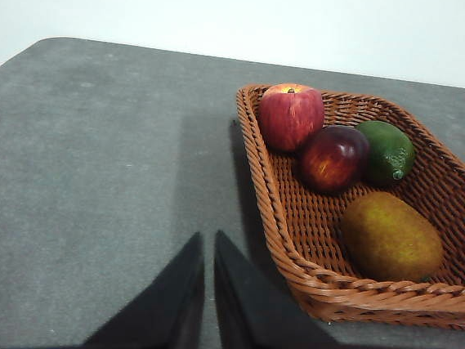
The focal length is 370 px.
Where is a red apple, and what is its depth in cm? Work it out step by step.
Location: (291, 112)
Opposite edges: (291, 83), (291, 151)
Apparent size = 151 - 83 = 68 px
Physical size ~ 7.3 cm
Depth = focal length * physical size / apparent size = 370 * 7.3 / 68 = 39.7 cm
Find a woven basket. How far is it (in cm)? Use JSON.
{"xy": [300, 218], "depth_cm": 31.6}
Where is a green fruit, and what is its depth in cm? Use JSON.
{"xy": [391, 154], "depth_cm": 34.5}
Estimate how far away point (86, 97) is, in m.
0.488
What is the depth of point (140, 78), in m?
0.570
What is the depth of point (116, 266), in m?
0.260
